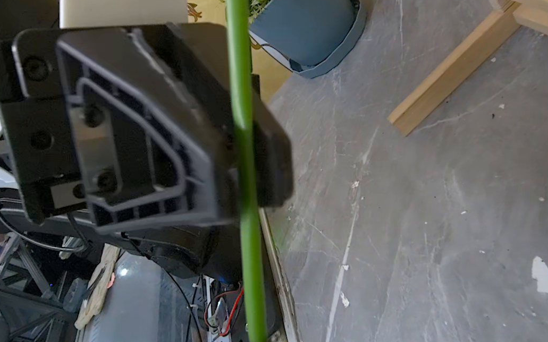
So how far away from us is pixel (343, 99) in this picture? 45.3 centimetres
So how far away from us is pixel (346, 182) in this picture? 39.1 centimetres
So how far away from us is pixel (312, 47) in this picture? 48.3 centimetres
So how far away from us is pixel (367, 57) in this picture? 45.7 centimetres
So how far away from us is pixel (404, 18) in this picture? 43.9 centimetres
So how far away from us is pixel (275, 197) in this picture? 8.4 centimetres
